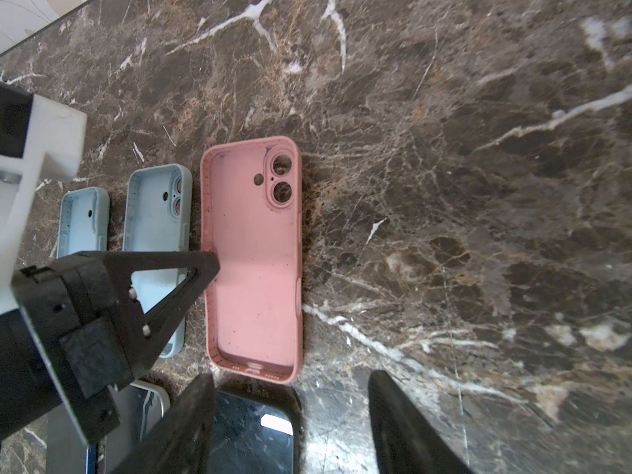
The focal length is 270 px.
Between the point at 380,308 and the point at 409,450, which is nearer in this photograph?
the point at 409,450

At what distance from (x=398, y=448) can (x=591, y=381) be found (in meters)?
0.12

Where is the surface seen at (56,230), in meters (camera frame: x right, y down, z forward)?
(-0.306, -0.007, 0.284)

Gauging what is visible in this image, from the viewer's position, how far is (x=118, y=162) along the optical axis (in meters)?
0.26

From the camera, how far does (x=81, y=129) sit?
117 mm

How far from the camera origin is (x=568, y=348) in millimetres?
136

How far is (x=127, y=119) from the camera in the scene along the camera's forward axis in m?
0.26

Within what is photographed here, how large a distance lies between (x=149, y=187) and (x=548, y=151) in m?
0.29

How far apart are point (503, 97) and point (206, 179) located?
0.637 feet

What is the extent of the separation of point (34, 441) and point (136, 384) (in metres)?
0.19

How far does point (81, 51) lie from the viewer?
11.59 inches

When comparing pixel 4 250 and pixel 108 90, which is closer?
pixel 4 250

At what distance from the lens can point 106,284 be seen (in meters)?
0.11

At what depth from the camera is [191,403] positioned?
0.07m

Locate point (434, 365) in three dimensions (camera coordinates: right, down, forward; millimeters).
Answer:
(64, 66, 153)

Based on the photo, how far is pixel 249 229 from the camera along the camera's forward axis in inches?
7.47

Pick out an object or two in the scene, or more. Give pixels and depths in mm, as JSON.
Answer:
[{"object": "pink case", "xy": [253, 266], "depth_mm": 188}, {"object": "table", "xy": [486, 205], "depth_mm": 151}, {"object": "black phone", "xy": [253, 431], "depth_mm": 177}]

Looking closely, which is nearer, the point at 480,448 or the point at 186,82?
the point at 480,448
